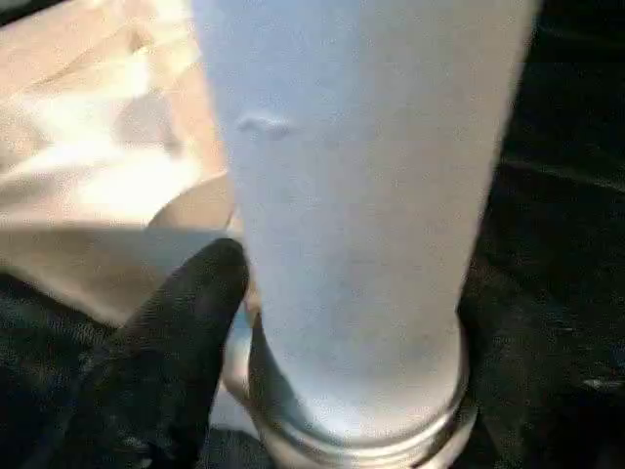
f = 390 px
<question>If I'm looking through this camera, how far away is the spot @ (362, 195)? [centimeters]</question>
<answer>Somewhere near 4.9 centimetres.</answer>
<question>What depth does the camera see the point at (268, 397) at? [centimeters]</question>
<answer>That's 8.7 centimetres.</answer>
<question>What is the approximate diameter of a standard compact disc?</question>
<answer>A standard compact disc is approximately 12 centimetres in diameter.</answer>
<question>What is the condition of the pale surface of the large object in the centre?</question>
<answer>The surface is mostly smooth, with a small raised or dented mark near its upper left.</answer>
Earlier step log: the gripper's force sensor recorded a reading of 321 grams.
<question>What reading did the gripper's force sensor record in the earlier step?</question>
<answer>The force sensor recorded a reading of 321 grams.</answer>
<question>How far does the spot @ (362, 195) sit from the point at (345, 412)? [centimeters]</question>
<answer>roughly 5.2 centimetres</answer>
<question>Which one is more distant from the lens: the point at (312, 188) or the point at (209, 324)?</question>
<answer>The point at (209, 324), I'd say.</answer>
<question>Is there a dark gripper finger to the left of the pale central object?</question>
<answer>Yes, there is.</answer>
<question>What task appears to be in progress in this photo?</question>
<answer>A gripper appears to be handling or positioned around a pale, tapering object with a shiny rounded end.</answer>
